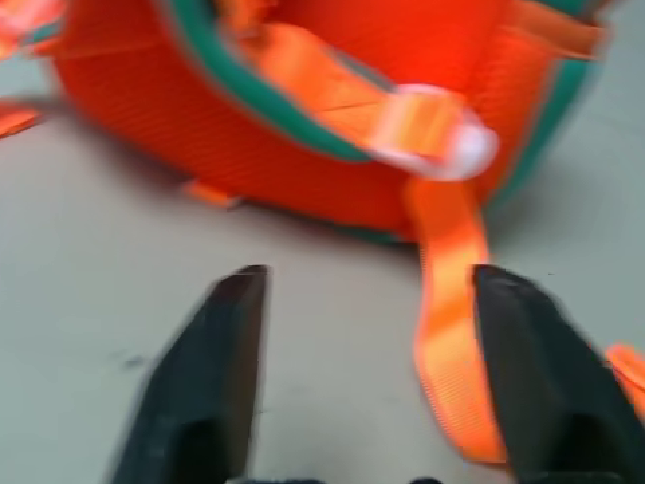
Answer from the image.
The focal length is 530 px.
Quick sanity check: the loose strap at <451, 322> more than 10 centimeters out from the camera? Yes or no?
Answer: Yes
